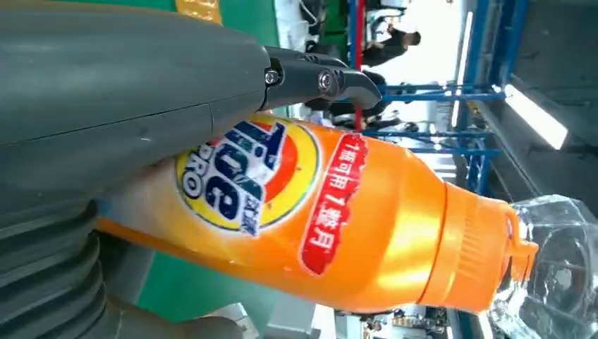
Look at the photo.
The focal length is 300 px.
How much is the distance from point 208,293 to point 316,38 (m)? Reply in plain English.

~1.059 metres

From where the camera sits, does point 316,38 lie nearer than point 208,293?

no

